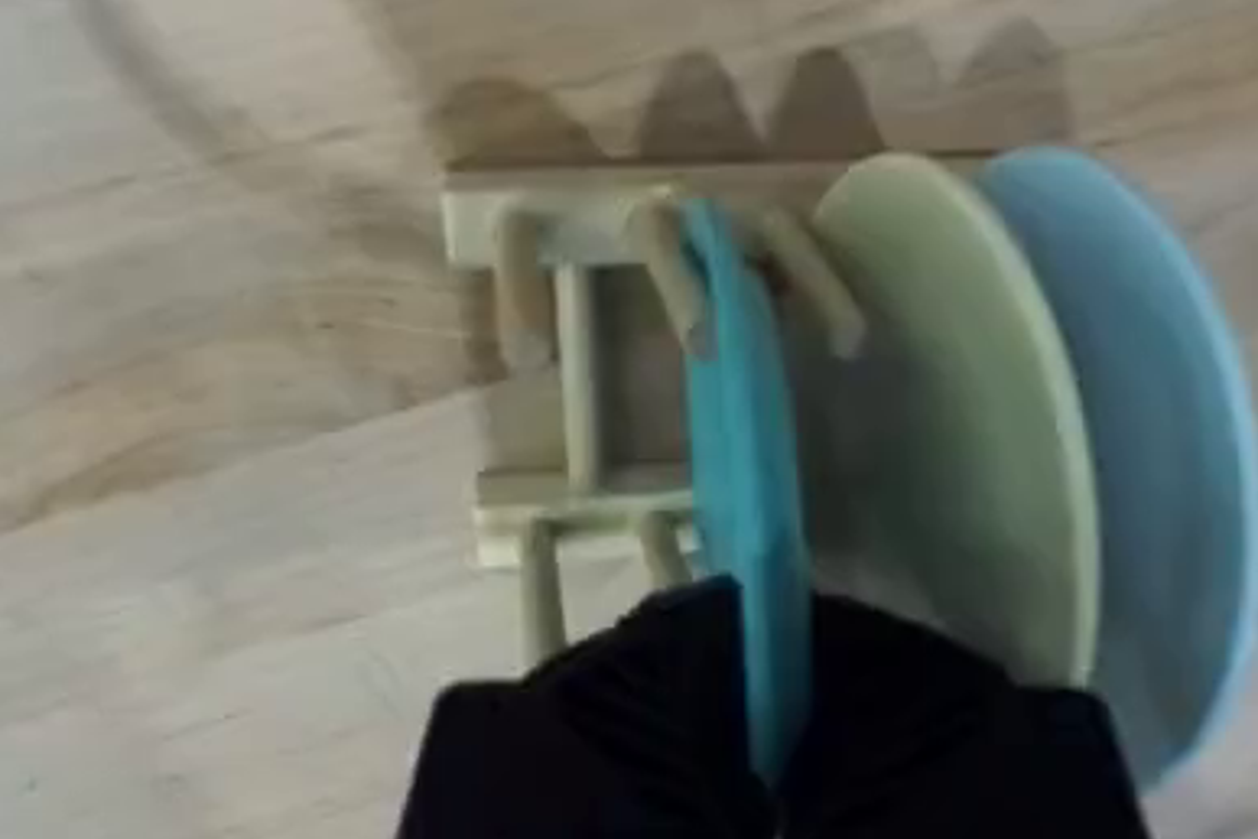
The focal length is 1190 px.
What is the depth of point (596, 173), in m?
0.225
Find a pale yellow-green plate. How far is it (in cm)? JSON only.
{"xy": [950, 499], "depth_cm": 19.7}
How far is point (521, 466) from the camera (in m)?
0.265
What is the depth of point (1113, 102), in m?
0.249
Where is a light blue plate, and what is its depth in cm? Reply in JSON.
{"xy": [1129, 294], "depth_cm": 17.8}
